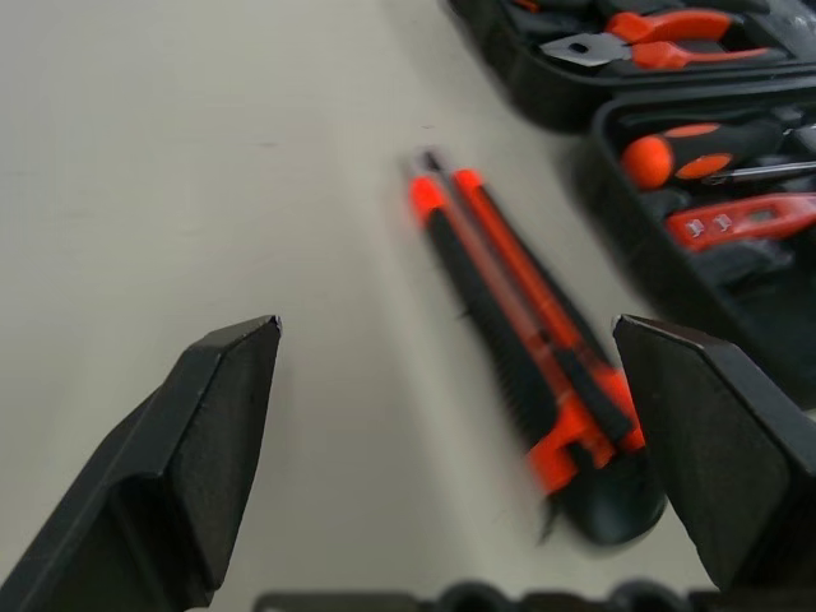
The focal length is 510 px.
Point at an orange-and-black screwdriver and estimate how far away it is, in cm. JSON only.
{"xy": [684, 153], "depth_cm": 20.1}
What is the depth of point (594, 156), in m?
0.191
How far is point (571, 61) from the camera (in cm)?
22.6
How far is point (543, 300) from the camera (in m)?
0.160
